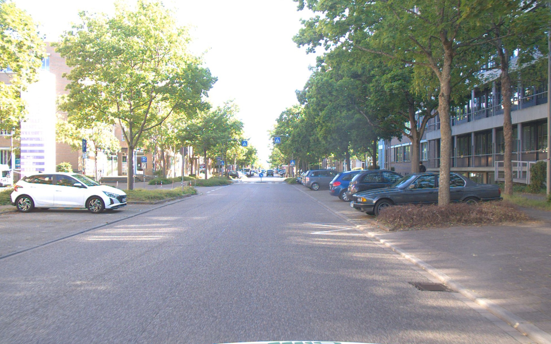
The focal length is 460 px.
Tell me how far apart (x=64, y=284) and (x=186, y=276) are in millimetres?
1656

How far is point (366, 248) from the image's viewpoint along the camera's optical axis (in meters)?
9.54

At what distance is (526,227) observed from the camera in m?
10.8

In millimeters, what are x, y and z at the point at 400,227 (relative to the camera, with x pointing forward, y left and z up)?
(12001, -3239, -1371)

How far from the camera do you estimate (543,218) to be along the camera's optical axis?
1238 cm

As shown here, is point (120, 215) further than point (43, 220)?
Yes

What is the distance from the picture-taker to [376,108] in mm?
30260

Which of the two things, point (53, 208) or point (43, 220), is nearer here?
point (43, 220)

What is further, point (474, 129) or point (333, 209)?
point (474, 129)

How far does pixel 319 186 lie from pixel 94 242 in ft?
92.6

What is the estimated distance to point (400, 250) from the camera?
30.5 ft

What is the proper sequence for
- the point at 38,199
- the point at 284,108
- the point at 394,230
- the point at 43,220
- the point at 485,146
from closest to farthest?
the point at 394,230, the point at 43,220, the point at 38,199, the point at 485,146, the point at 284,108

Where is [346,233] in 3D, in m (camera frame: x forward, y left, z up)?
(11.76, -1.80, -1.48)

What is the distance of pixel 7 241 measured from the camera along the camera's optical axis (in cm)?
1080

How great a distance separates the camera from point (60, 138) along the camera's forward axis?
1593 inches

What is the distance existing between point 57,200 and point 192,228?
763cm

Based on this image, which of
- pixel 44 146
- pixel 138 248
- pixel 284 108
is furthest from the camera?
pixel 284 108

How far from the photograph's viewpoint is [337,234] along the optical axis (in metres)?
11.5

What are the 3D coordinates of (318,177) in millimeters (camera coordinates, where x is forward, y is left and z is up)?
(37564, -3494, -461)

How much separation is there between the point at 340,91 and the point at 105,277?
23771mm

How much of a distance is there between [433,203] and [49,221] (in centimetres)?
1224

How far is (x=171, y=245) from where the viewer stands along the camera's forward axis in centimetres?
964

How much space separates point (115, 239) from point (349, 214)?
28.6 feet
